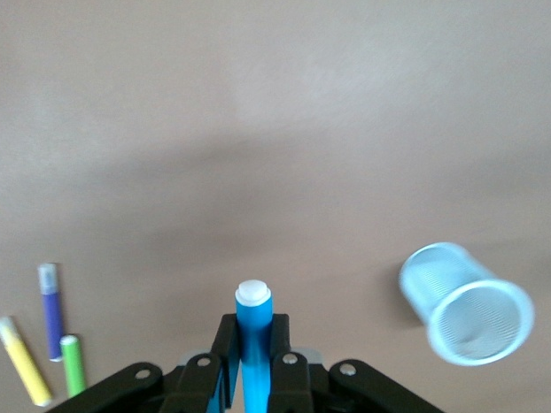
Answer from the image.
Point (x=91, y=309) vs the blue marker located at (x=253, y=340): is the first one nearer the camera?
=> no
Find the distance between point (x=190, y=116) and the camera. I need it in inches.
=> 14 in
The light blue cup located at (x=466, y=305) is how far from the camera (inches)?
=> 15 in
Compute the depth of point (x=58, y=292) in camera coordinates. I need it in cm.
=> 42 cm
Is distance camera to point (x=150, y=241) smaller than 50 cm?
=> yes
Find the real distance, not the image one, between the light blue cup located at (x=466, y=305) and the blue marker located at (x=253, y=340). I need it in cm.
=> 33 cm
